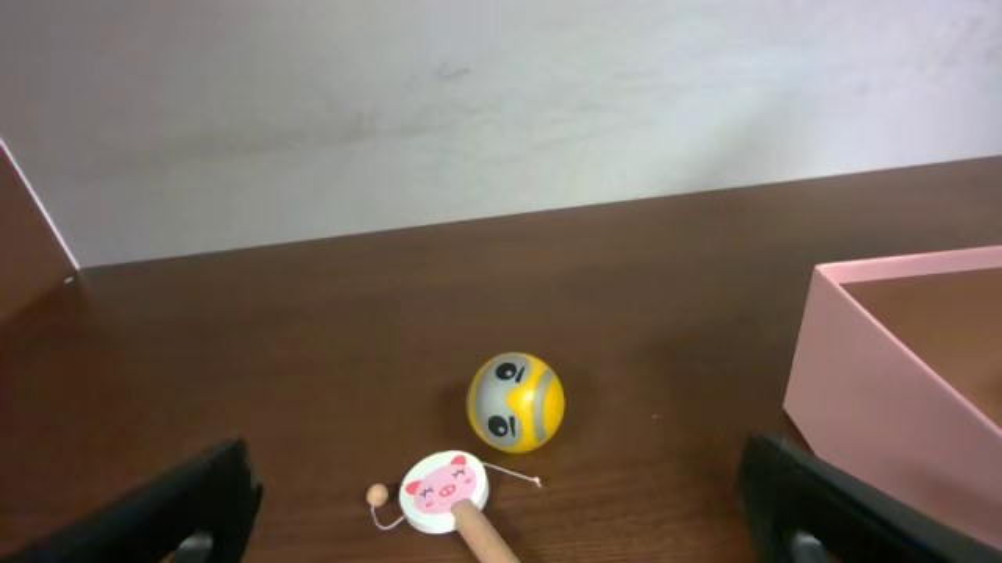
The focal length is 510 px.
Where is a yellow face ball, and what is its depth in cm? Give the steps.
Location: (517, 390)
Edges: (494, 446), (538, 358)
Span in pixels = √((538 - 494)² + (446 - 358)²) = 98 px
Real span ≈ 5.6 cm
Distance from the camera = focal length × real span / span in pixels = 510 × 5.6 / 98 = 29.1 cm
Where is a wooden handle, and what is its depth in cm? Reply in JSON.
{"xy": [478, 532], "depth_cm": 25.5}
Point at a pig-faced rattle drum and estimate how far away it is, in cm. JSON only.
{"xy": [443, 490], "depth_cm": 28.1}
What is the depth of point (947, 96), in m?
0.577
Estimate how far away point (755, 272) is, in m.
0.451
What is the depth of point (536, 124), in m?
0.586
